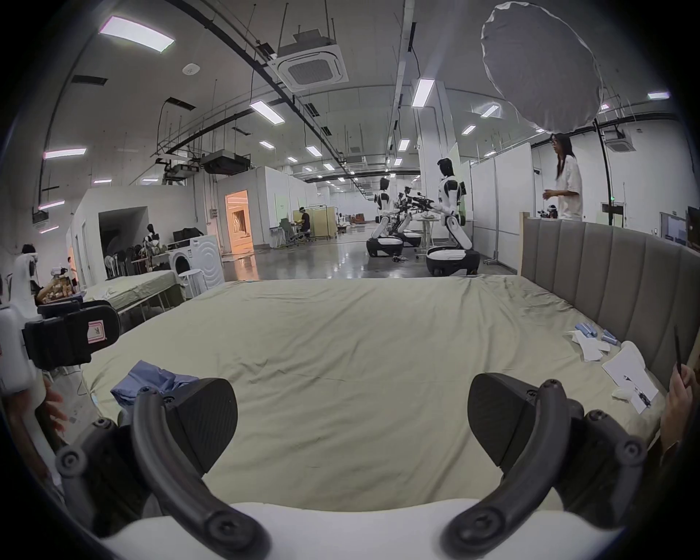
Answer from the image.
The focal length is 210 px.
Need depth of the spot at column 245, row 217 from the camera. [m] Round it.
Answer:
7.3
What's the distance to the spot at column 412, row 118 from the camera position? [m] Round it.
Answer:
5.5
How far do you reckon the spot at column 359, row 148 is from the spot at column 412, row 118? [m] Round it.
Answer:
3.0
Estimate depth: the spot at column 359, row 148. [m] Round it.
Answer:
7.9
